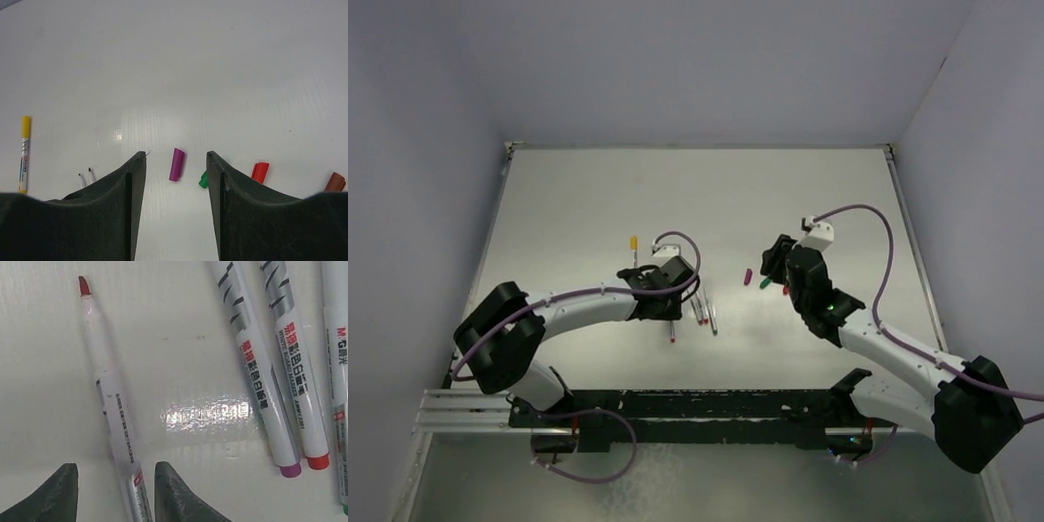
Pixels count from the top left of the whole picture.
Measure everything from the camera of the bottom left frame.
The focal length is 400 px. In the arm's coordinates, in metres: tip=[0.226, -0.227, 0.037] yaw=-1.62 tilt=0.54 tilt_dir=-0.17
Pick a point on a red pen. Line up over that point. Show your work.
Red pen: pixel (118, 431)
Going straight down, the gripper lands at: (114, 449)
Gap right in the picture: about 0.002 m
Gap up in the picture: about 0.009 m
Picture right, in the arm's axes = (cos(yaw), sin(yaw)) = (cos(-1.62), sin(-1.62)) = (-0.049, -0.999)
Picture up, in the arm's axes = (-sin(yaw), cos(yaw)) = (0.999, -0.049)
Move = gap right * picture right + gap up * picture up = 0.002 * (-0.049, -0.999) + 0.009 * (0.999, -0.049) = (0.009, -0.002) m
Goal = tip + move = (0.226, -0.227) + (0.009, -0.002) = (0.235, -0.229) m
Distance to move = sqrt(0.009^2 + (-0.002)^2) = 0.009 m
Already lined up (within 0.02 m)? 0.009 < 0.02, so yes
